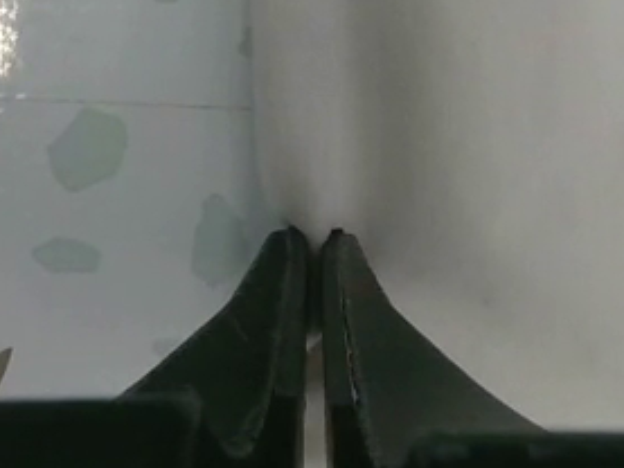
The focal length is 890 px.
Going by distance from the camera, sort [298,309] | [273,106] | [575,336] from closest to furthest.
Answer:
[298,309]
[273,106]
[575,336]

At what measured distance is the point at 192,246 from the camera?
15.3 centimetres

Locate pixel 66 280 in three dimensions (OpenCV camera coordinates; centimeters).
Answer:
(-4.2, 0.8, 15.4)

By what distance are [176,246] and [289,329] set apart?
55mm

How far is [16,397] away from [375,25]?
0.093 meters

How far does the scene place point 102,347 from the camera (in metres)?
0.161

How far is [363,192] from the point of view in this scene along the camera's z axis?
14.7 cm

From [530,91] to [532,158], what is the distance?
0.038ft

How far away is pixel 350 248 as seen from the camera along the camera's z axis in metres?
0.135

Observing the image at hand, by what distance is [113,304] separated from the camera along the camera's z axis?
157mm

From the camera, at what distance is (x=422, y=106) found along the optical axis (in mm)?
141

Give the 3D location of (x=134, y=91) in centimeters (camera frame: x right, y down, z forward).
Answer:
(-2.8, -2.3, 13.9)

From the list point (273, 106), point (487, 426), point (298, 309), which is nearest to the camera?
point (487, 426)

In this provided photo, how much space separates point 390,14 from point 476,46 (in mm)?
15

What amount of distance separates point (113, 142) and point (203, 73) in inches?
0.74

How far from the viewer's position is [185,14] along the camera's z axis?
0.134m

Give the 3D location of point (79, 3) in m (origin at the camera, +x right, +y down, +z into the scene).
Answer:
(-0.035, -0.035, 0.132)

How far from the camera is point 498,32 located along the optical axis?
5.34 inches

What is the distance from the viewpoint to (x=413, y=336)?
9.9 cm

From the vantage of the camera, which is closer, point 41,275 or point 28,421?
point 28,421

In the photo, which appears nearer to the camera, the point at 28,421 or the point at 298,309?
the point at 28,421

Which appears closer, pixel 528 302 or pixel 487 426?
pixel 487 426

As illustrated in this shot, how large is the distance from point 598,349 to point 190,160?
81 millimetres
